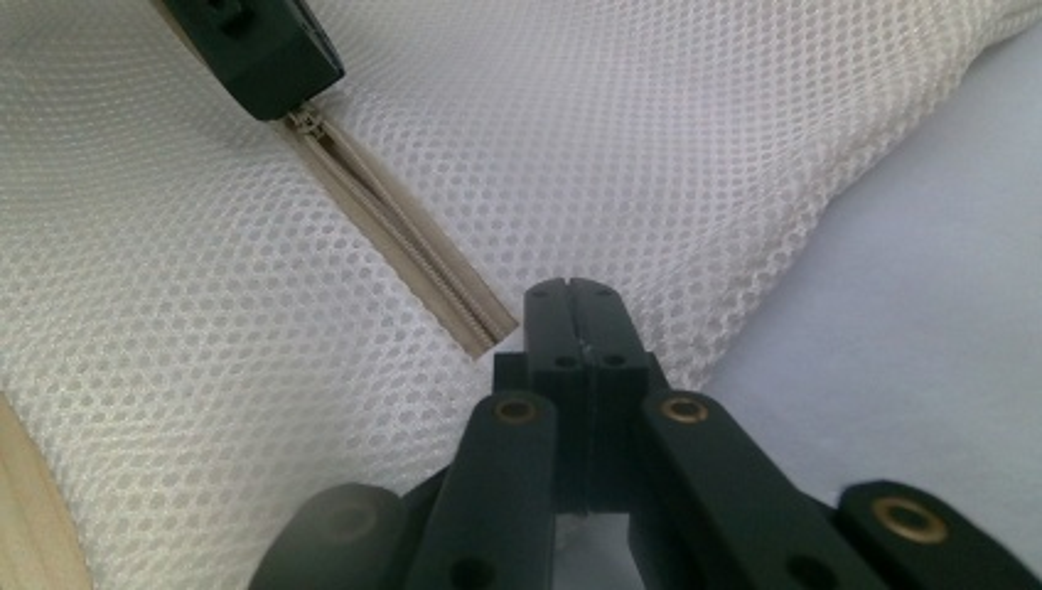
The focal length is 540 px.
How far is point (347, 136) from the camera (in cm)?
14.1
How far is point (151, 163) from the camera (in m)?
0.142
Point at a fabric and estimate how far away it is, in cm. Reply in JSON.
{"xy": [622, 141], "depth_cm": 14.0}
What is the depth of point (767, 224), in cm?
11.0
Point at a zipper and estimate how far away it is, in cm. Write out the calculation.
Pixel: (374, 200)
Edge pixels: (375, 245), (420, 206)
Apparent size = sqrt((420 - 375)^2 + (245 - 206)^2) = 60 px
Physical size ≈ 1.4 cm
Distance = focal length * physical size / apparent size = 540 * 1.4 / 60 = 12.6 cm
